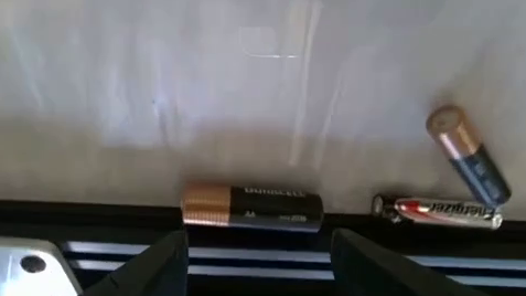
Looking down the gripper's axis, the fingertips are behind the battery at [216, 205] by 16 mm.
Seen from the wrist camera, the battery at [216, 205] sits off the gripper axis vertically, at 8 mm up.
To center on the battery at [216, 205], the arm must translate left.
